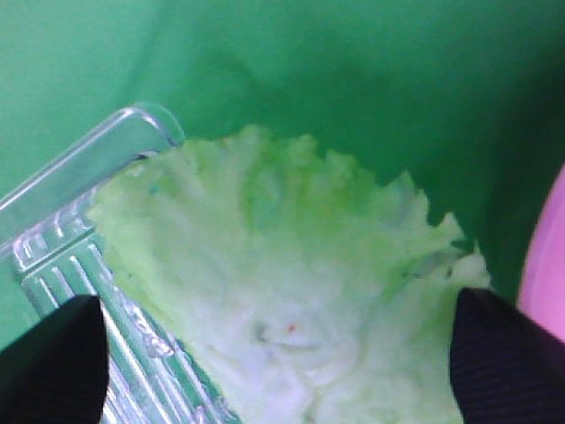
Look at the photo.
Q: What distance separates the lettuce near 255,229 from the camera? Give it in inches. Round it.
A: Around 5 inches.
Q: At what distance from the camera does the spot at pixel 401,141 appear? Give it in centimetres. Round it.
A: Around 17 centimetres.
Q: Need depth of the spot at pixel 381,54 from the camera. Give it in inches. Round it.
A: Around 6 inches.
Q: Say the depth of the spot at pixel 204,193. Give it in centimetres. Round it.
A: Around 13 centimetres.
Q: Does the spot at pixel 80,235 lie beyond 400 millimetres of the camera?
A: No.
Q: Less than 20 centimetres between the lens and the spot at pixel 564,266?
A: Yes.
